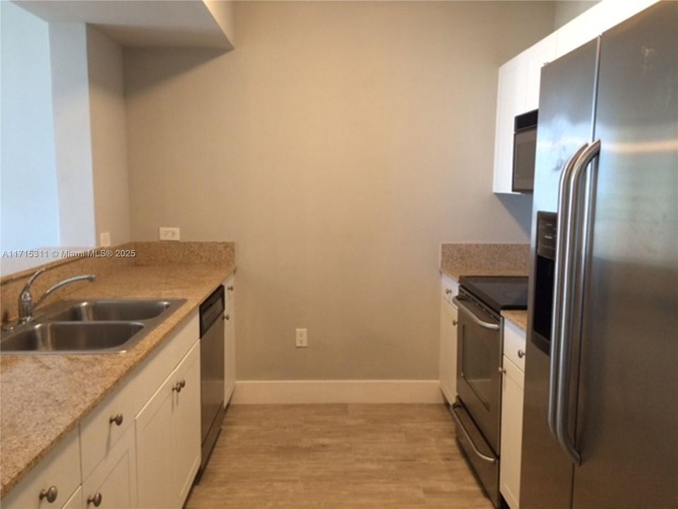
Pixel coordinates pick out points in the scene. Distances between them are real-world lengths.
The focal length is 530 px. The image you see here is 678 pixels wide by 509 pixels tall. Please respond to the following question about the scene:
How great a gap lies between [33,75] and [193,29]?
89cm

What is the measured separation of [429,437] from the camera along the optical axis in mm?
3057

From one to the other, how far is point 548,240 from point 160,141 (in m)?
2.51

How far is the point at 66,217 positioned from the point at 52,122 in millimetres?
506

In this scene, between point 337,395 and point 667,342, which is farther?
point 337,395

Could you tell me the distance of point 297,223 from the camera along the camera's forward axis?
3.39 metres

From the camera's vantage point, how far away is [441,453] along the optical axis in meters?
2.87

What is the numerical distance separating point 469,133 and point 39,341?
2.60 meters

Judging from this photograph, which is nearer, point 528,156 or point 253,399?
point 528,156

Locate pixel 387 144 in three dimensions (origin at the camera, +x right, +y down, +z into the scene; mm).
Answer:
(303, -688, 3350)

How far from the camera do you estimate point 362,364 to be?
3547mm

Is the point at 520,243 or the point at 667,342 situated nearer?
the point at 667,342

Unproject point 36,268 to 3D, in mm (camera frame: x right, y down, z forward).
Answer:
(-1273, 58, 2248)

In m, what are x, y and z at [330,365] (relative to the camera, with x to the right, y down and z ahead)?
(-0.06, 0.74, 3.54)

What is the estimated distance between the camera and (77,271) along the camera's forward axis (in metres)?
2.62

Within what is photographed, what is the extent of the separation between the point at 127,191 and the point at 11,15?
1.08m

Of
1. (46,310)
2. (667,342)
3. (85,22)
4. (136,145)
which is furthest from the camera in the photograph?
(136,145)

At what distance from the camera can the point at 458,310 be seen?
292 cm

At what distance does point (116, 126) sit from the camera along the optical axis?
123 inches

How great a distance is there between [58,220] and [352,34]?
2.00 metres

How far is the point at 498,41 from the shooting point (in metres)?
3.28

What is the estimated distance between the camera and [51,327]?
200 centimetres

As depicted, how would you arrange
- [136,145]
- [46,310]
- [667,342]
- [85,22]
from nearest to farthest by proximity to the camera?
[667,342] < [46,310] < [85,22] < [136,145]
